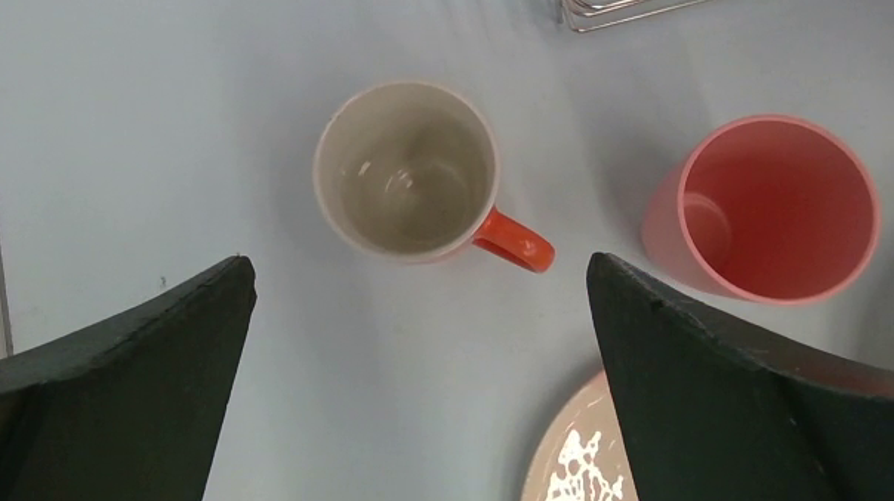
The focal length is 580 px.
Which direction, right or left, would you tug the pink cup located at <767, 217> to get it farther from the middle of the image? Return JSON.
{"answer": "right"}
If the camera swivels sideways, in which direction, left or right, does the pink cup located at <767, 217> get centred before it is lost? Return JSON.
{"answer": "right"}
